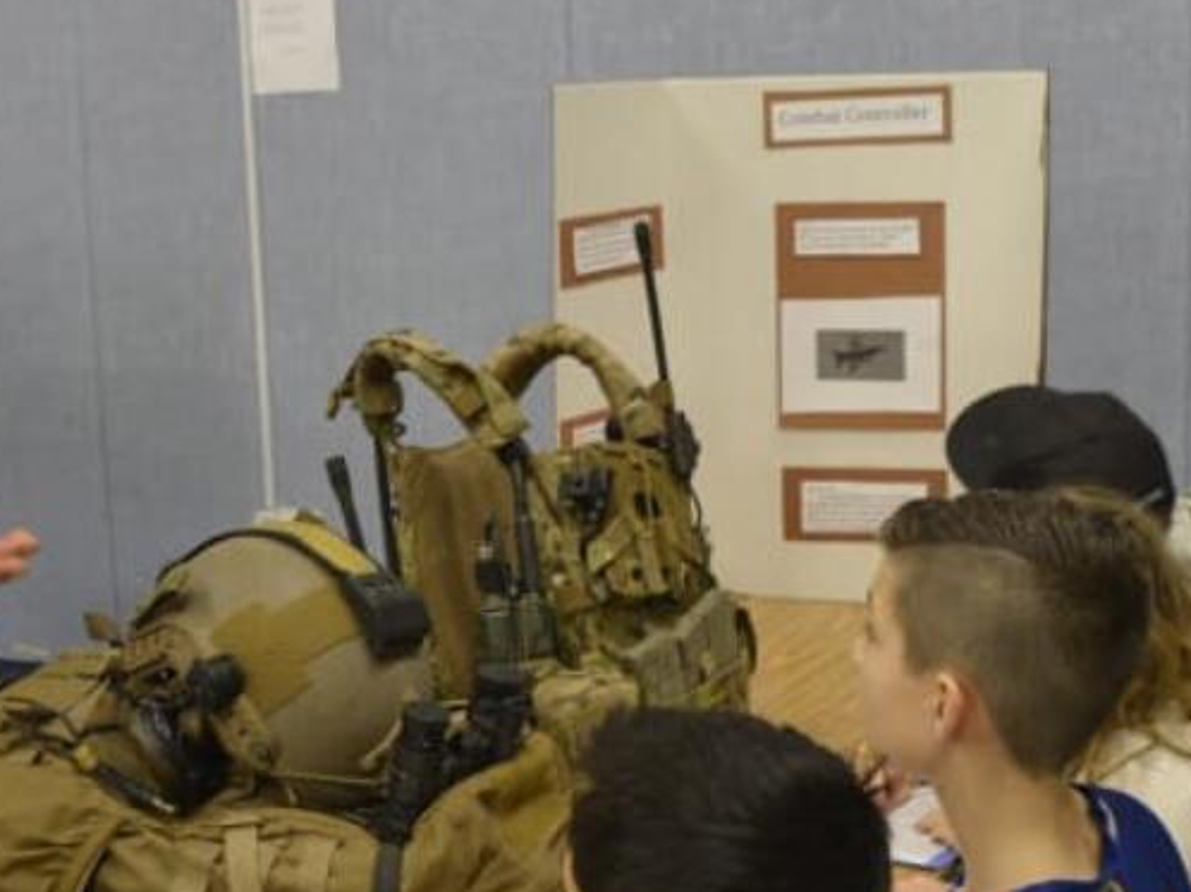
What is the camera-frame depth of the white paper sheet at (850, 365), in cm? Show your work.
Edge pixels: (777, 355), (943, 355)
Real size across the view ~ 23.2 cm
Size in the image = 943 - 777 = 166 px
Focal length ~ 2280 px
Distance from the camera = focal length * real size / size in the image = 2280 * 23.2 / 166 = 318.7 cm
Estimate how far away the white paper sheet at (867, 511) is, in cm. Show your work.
Edge pixels: (788, 488), (930, 491)
Real size across the view ~ 20.3 cm
Size in the image = sqrt((930 - 788)**2 + (491 - 488)**2) = 142 px
Distance from the camera = focal length * real size / size in the image = 2280 * 20.3 / 142 = 325.9 cm
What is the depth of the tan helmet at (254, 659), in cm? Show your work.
Edge pixels: (121, 661), (429, 663)
Real size across the view ~ 28.3 cm
Size in the image = sqrt((429 - 121)**2 + (663 - 661)**2) = 308 px
Distance from the camera = focal length * real size / size in the image = 2280 * 28.3 / 308 = 209.5 cm
